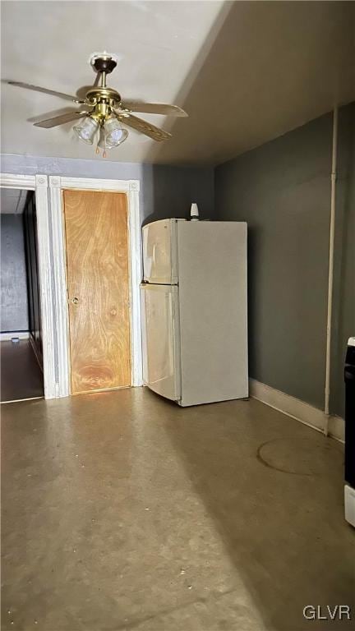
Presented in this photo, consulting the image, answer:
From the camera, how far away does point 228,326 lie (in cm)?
365

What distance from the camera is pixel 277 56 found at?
2047 mm

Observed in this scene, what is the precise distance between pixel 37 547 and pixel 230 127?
9.37ft

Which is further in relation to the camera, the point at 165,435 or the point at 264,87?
the point at 165,435

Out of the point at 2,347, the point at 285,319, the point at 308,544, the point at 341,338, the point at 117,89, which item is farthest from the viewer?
the point at 2,347

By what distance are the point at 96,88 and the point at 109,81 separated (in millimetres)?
170

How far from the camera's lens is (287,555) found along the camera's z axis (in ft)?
5.78

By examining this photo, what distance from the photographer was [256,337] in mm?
3783

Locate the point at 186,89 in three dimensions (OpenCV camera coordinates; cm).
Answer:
(5, -127, 238)

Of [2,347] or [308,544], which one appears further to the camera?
[2,347]

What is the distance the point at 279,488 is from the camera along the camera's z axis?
2283 mm

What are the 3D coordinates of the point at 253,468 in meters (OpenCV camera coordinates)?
(0.45, 0.90, 2.50)

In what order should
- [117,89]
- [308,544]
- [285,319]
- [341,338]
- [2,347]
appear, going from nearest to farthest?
[308,544]
[117,89]
[341,338]
[285,319]
[2,347]

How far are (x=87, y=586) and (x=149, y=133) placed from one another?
2380mm

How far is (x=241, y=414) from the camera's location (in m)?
3.40

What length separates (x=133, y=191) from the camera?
13.3ft

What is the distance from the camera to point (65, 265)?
3896 mm

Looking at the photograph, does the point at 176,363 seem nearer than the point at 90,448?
No

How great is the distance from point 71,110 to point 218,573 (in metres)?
2.65

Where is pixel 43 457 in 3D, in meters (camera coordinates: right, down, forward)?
(-0.86, 0.91, 2.72)

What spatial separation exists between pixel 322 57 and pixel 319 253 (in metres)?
1.25

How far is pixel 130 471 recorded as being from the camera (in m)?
2.50

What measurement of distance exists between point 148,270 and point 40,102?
176cm
